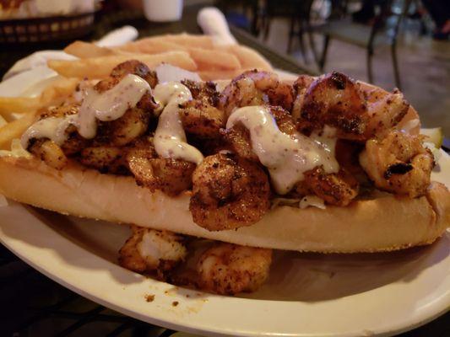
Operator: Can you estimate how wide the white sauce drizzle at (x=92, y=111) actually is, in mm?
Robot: around 19mm
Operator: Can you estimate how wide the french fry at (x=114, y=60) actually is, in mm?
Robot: around 12mm
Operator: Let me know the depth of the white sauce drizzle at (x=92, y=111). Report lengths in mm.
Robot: around 304mm
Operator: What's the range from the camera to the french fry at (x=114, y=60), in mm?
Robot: around 394mm
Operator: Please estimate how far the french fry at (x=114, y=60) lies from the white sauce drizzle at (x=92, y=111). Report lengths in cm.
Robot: around 9.7cm
